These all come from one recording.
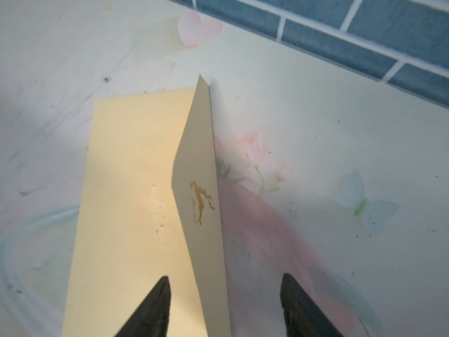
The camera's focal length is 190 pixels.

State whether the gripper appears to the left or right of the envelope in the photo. right
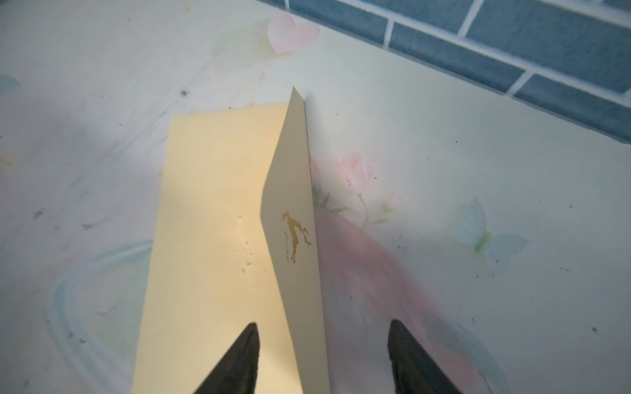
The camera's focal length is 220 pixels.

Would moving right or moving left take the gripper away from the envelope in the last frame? right
